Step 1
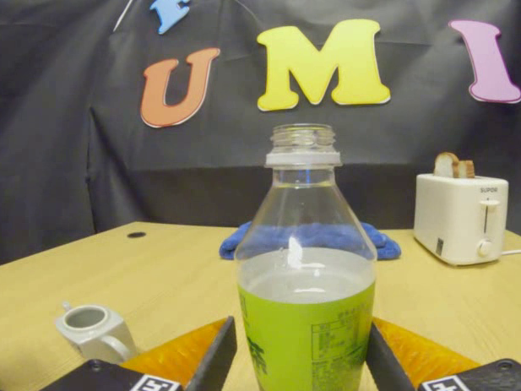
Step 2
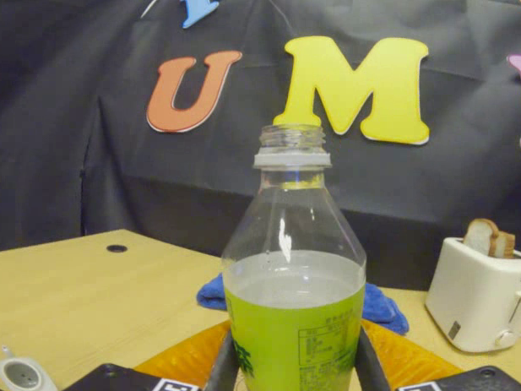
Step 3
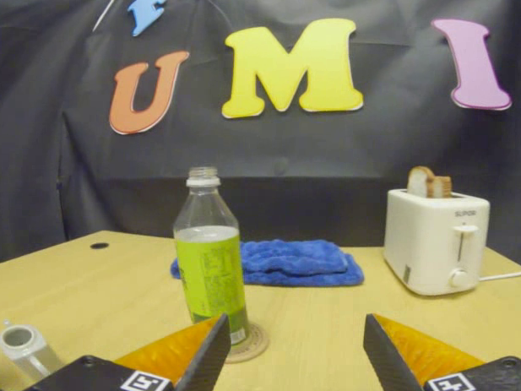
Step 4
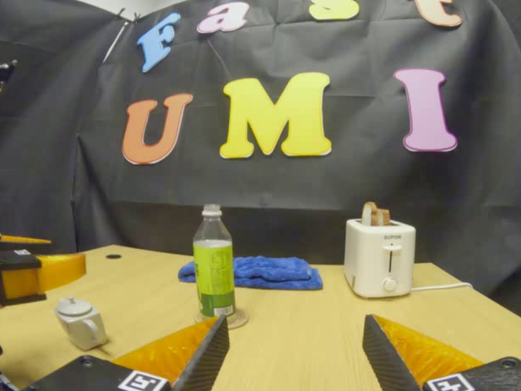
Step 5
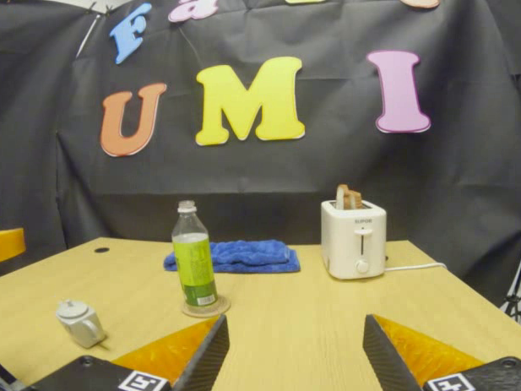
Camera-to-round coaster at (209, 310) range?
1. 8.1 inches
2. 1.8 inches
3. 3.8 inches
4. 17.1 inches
4.
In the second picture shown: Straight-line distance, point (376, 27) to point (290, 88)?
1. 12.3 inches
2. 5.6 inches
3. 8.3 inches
1.
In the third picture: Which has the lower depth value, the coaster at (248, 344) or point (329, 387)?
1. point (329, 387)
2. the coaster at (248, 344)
1.
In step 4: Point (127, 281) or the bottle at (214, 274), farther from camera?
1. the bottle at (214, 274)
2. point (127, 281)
2.
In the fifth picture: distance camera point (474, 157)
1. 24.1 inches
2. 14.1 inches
1.
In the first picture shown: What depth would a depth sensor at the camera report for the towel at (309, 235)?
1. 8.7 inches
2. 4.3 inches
2.
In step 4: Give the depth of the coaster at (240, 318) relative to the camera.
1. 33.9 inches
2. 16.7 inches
2.
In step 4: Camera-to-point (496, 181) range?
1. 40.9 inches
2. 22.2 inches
2.
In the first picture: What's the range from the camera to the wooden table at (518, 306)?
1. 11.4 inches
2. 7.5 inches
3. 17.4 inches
2.
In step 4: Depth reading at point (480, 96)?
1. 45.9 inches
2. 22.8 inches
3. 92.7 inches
2.
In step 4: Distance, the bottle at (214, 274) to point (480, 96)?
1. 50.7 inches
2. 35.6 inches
2.
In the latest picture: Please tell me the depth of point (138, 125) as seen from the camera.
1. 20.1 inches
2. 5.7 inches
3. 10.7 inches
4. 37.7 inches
4.
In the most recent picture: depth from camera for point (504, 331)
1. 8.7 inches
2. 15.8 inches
1.
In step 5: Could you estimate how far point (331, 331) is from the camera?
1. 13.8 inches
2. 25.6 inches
1.
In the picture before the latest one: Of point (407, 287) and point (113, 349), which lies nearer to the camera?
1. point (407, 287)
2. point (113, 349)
2.
